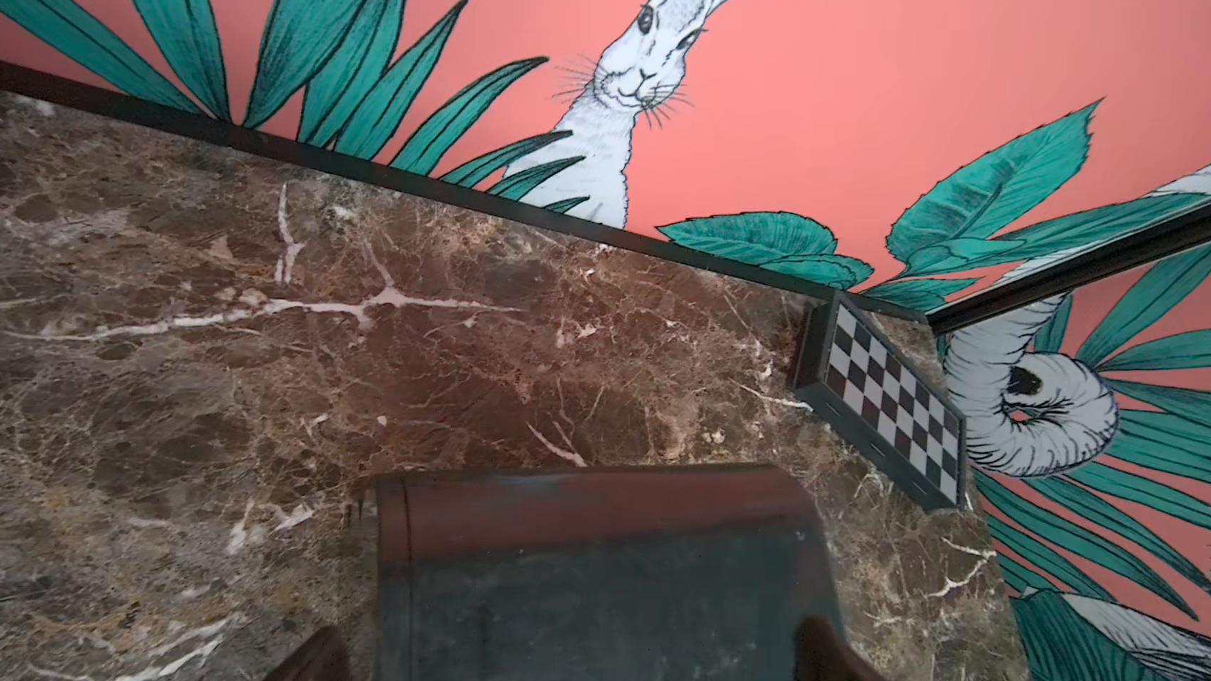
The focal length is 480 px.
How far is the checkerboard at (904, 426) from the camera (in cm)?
55.7
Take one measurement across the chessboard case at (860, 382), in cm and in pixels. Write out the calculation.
Actual span ≈ 25.6 cm
Endpoints: (802, 329), (962, 475)
Apparent span = √((962 − 802)² + (475 − 329)²) = 217 px
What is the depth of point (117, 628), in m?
0.236
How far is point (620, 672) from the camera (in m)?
0.157
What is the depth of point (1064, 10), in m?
0.329
